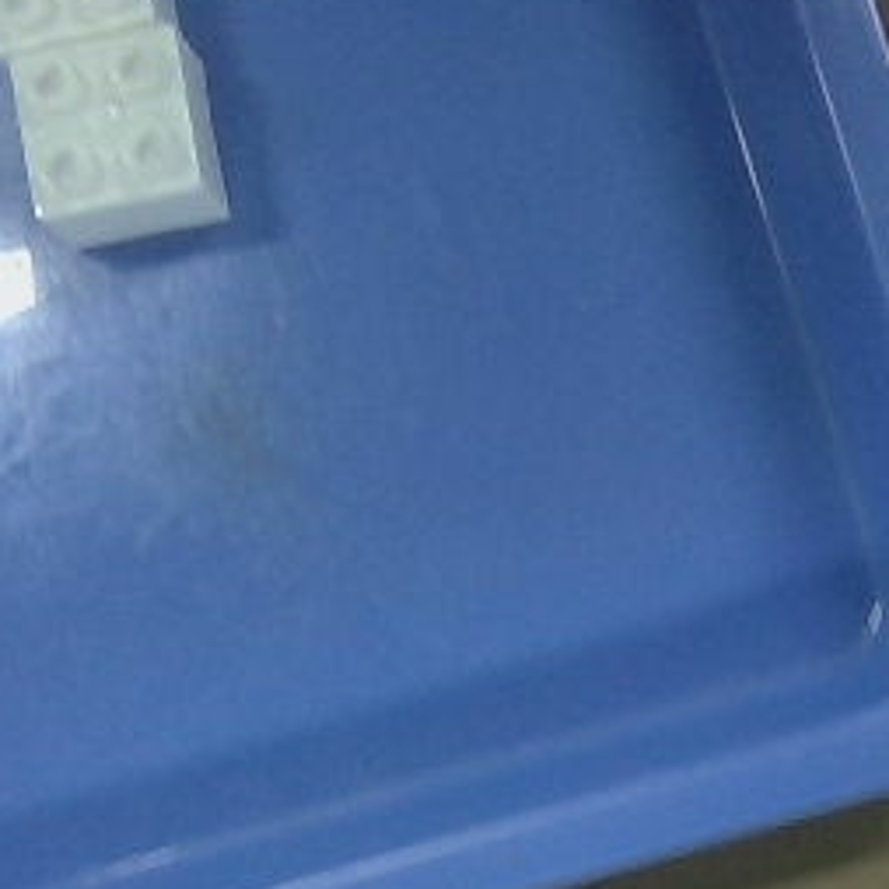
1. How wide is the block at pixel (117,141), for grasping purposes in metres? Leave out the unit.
0.034
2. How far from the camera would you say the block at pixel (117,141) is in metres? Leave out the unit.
0.300
